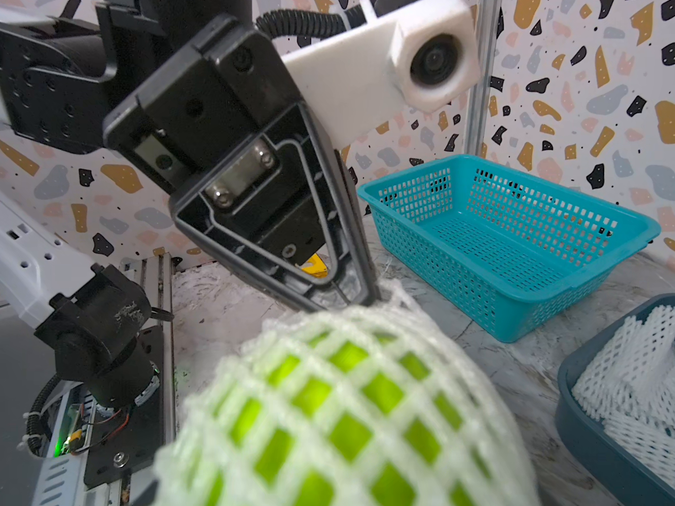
Along the tool's pointing axis, how far past the tip is the dark blue tray at 617,480? 4.6 in
on the wrist cam picture how far up or down is the dark blue tray at 617,480 from where the fingers aim down by 7.5 in
Sideways, where's the dark blue tray at 617,480 compared to the fingertips? right by 8.8 in
